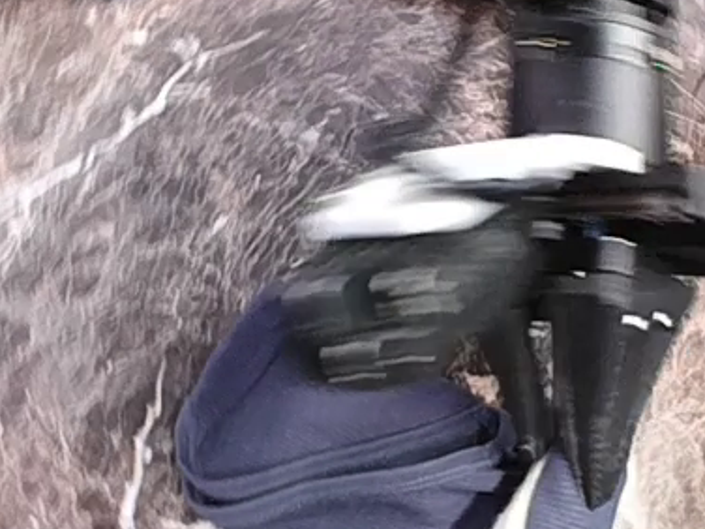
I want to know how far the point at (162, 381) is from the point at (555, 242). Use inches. 6.0
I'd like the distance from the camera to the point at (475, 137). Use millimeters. 329
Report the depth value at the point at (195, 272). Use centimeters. 26.4
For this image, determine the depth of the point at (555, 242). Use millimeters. 168
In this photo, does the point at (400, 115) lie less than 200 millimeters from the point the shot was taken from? No
